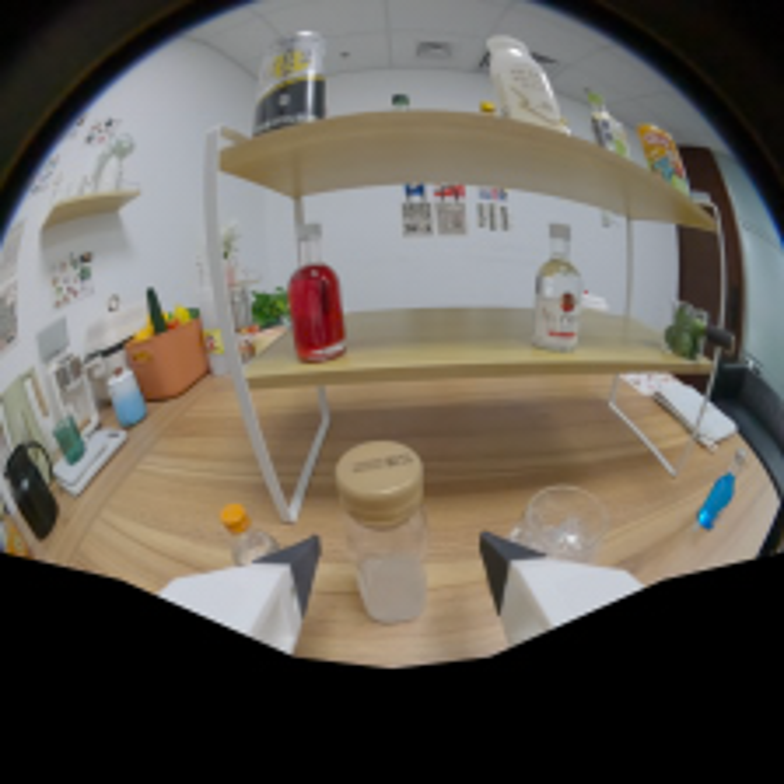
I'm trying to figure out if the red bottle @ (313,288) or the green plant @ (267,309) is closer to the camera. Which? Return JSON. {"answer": "red bottle"}
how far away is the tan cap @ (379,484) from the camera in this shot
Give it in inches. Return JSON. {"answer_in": 5}
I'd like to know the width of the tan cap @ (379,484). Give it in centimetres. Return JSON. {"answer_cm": 4}
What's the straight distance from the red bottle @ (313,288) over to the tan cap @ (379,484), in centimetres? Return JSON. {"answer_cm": 14}
